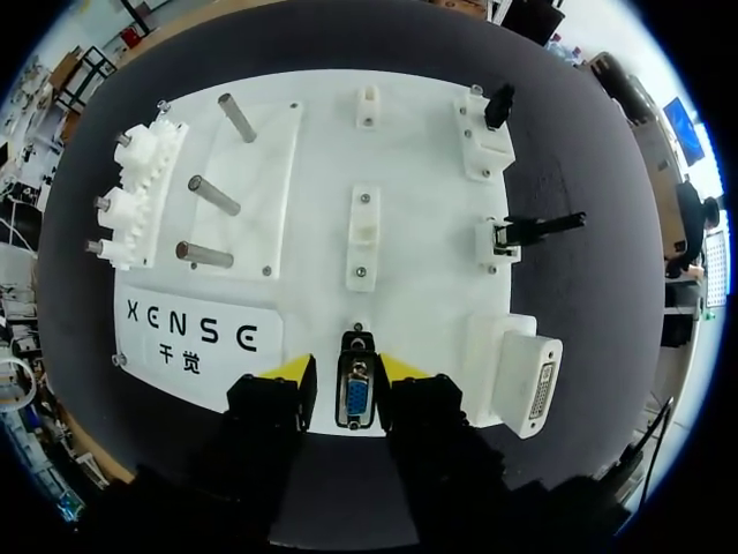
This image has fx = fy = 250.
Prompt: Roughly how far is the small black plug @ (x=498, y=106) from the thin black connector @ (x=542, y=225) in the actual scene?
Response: About 0.076 m

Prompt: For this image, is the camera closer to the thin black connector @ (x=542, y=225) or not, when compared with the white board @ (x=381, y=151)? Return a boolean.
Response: True

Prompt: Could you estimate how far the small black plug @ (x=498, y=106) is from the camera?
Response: About 0.098 m

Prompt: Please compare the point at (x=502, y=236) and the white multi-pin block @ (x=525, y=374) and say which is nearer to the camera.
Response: The white multi-pin block @ (x=525, y=374)

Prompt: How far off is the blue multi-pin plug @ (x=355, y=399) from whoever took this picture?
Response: About 0.083 m

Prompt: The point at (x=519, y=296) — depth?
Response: About 0.138 m

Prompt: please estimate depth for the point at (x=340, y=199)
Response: About 0.134 m

